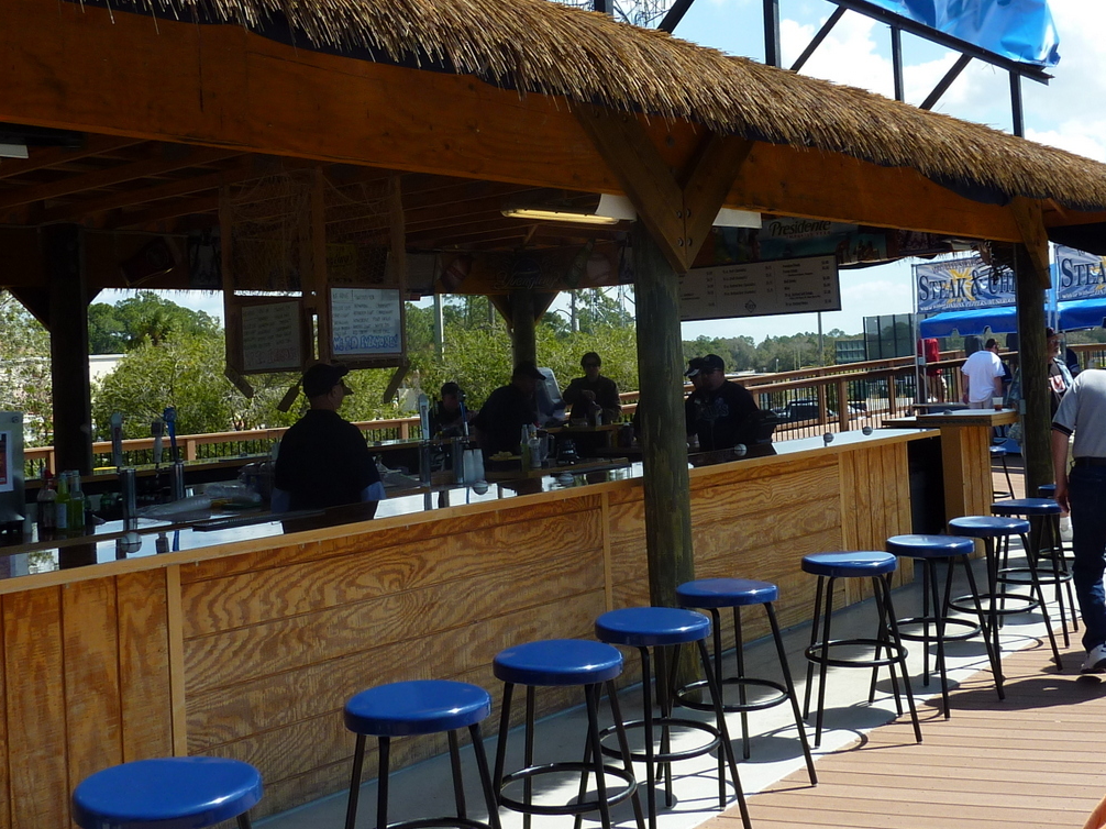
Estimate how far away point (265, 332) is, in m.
5.219
